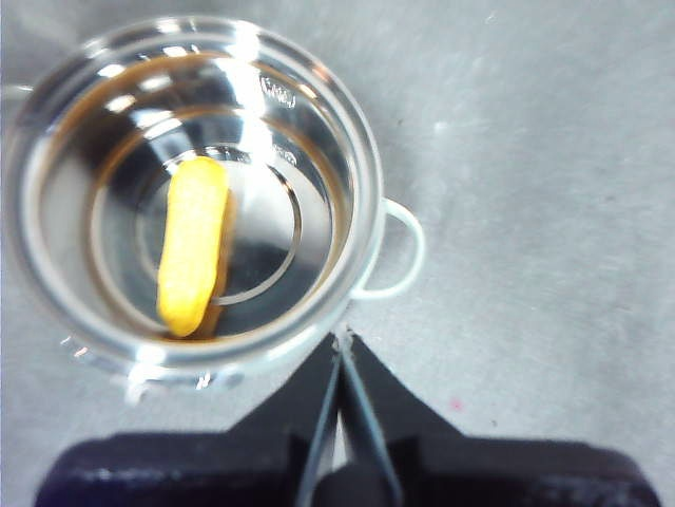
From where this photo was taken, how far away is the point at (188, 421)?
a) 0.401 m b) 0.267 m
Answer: a
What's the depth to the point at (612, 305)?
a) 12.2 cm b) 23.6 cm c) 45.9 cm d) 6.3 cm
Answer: c
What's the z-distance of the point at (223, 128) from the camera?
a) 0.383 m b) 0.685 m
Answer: a
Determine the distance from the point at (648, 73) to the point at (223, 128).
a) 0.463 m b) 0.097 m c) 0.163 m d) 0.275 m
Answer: a
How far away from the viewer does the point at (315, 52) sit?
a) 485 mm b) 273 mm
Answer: a
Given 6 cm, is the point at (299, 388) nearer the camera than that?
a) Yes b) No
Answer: b
